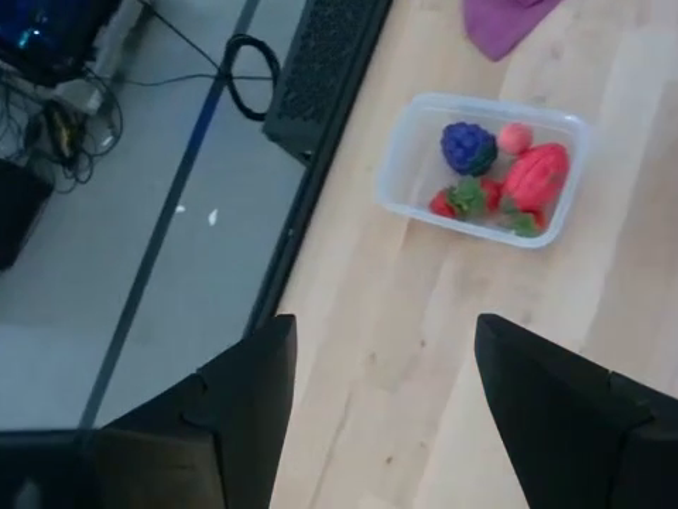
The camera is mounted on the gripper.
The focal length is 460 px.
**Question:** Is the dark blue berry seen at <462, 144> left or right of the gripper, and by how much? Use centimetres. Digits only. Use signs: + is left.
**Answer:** -9.4

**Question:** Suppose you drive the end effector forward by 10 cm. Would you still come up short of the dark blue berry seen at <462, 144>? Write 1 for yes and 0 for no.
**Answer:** 1

